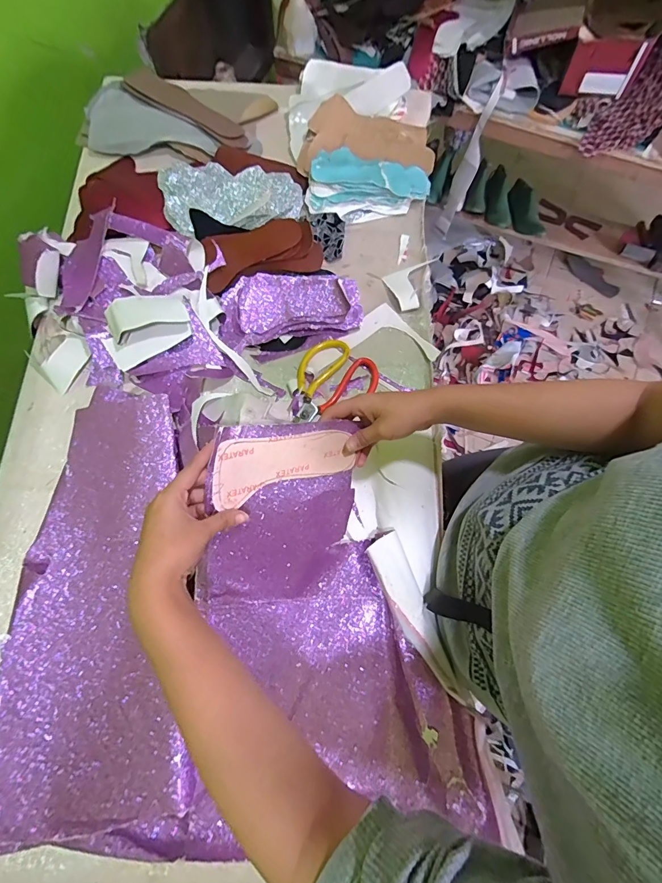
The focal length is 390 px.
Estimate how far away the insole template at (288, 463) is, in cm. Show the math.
Edges: (210, 477), (355, 458)
True size: about 15.8 cm
Size in the image = sqrt((355 - 210)^2 + (477 - 458)^2) = 146 px
Depth = focal length * true size / size in the image = 390 * 15.8 / 146 = 42.2 cm
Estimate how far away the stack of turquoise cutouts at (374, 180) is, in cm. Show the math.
Edges: (309, 170), (426, 199)
True size: about 20.5 cm
Size in the image = sqrt((426 - 309)^2 + (199 - 170)^2) = 121 px
Depth = focal length * true size / size in the image = 390 * 20.5 / 121 = 66.1 cm
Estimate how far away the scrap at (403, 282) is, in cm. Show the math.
Edges: (381, 281), (438, 260)
True size: about 9.6 cm
Size in the image = sqrt((438 - 381)^2 + (281 - 260)^2) = 61 px
Depth = focal length * true size / size in the image = 390 * 9.6 / 61 = 61.4 cm
